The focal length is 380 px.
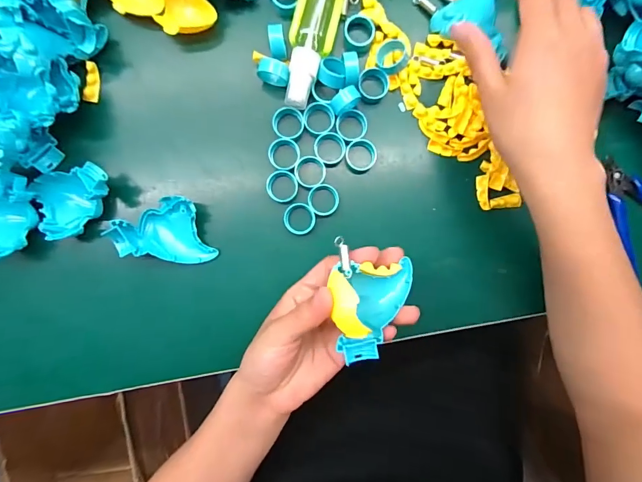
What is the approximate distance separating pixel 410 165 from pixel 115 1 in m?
0.269

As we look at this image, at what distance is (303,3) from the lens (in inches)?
11.96

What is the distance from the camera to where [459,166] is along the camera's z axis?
12.81 inches

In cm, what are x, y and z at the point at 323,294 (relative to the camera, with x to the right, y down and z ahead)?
(0.2, 3.4, 24.0)

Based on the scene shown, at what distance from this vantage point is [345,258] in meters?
0.253

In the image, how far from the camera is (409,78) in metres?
0.319

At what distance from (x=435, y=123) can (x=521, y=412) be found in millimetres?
537

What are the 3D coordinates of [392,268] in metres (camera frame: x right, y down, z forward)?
(0.051, 0.020, 0.260)

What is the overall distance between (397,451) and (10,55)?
0.449m

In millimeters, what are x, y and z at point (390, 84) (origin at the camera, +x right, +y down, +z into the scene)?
(60, -132, 321)

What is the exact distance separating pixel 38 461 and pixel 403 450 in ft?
2.529

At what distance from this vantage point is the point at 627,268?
0.255 m

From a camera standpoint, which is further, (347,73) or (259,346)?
(347,73)

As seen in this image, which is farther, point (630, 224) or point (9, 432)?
point (9, 432)

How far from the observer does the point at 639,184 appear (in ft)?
1.040

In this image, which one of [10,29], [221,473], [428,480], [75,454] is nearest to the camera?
[10,29]

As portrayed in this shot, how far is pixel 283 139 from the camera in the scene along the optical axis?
317 mm

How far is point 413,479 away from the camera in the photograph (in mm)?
351

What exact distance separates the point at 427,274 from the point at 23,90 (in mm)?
354

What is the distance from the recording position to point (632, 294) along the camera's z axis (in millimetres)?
254

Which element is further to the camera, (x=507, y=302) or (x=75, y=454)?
(x=75, y=454)

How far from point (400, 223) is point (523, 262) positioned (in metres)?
0.111

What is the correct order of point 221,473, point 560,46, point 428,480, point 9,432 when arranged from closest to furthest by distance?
1. point 560,46
2. point 221,473
3. point 428,480
4. point 9,432
